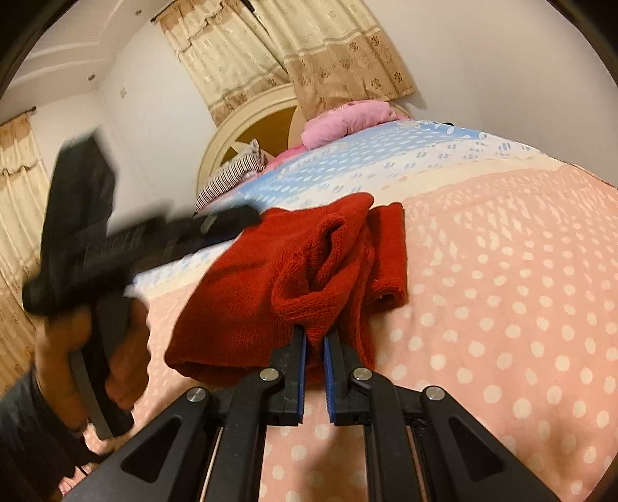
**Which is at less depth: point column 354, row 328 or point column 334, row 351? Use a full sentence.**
Comparing how far point column 354, row 328 and point column 334, row 351 are from the camera, the nearer is point column 334, row 351.

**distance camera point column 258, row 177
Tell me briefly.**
The scene depth at point column 258, row 177 is 124.7 cm.

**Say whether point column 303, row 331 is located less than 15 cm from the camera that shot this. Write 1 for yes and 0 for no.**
1

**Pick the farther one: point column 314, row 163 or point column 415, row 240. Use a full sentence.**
As for point column 314, row 163 and point column 415, row 240, the farther away is point column 314, row 163.

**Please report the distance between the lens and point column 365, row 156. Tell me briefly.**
Point column 365, row 156 is at a depth of 55.7 cm.

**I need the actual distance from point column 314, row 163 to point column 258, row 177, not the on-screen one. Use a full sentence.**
The Euclidean distance from point column 314, row 163 to point column 258, row 177 measures 56.7 cm.

